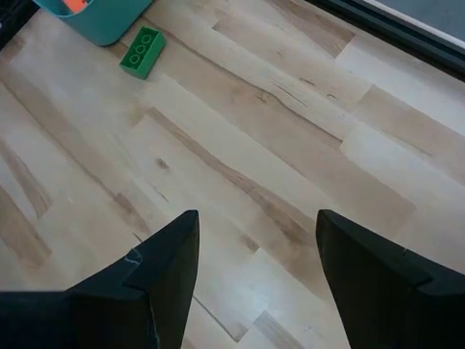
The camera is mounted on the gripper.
In this image, the depth of the teal bin at <107, 17> is roughly 41 cm.
The width across the green block at <137, 63> works out to 4 cm.
The actual distance between the teal bin at <107, 17> and the green block at <137, 63> is close to 7 cm.
From the viewpoint of this photo, the green block at <137, 63> is 41 cm away.
At its longest, the green block at <137, 63> measures roughly 7 cm.
